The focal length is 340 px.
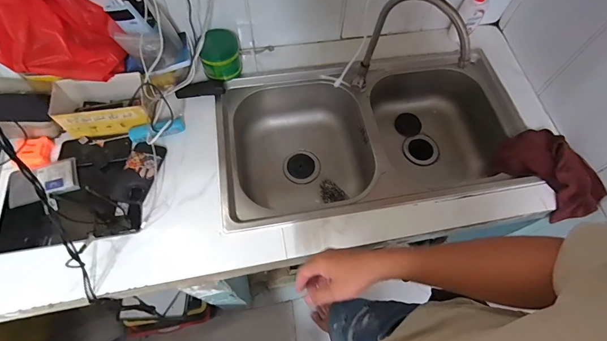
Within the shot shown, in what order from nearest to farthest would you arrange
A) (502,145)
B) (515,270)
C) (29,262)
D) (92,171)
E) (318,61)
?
(515,270)
(29,262)
(92,171)
(502,145)
(318,61)

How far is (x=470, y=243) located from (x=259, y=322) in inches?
51.49

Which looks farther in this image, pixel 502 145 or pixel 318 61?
pixel 318 61

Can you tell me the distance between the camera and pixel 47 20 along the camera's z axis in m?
0.654

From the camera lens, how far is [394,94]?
109.9cm

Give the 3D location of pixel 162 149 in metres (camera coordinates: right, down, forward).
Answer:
(-0.318, -0.048, 0.768)

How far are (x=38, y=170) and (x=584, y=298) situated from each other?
0.916 metres

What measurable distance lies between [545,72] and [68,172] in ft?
3.994

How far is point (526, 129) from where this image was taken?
31.53 inches

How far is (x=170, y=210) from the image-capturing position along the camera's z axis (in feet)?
2.388

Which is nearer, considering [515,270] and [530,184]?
[515,270]

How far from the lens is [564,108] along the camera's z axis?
92.8 centimetres

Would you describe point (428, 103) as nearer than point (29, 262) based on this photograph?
No

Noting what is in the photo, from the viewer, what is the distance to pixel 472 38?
927mm

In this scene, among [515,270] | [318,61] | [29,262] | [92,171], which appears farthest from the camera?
[318,61]

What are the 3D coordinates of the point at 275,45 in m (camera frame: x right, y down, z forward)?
(-0.074, -0.339, 0.901)

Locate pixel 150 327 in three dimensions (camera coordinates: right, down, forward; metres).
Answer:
(-0.468, 0.481, 1.063)

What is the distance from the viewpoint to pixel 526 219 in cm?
75.1

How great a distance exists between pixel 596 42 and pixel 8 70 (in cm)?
130.4

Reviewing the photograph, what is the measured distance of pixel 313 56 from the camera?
936 mm

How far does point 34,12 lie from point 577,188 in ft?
3.774

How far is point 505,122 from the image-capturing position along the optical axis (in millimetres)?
838

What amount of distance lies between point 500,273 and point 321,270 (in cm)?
23.6
